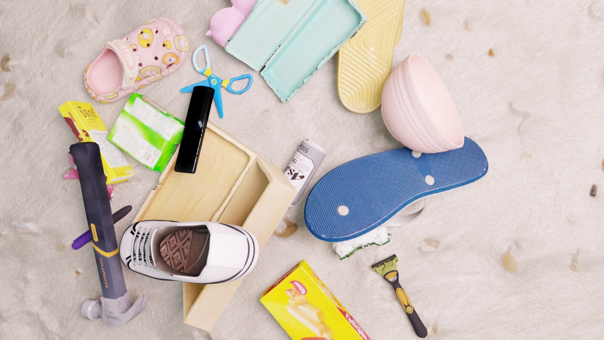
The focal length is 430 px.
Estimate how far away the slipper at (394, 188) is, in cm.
66.2
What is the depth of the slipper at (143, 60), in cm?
69.9
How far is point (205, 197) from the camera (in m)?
0.64
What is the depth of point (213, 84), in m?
0.71
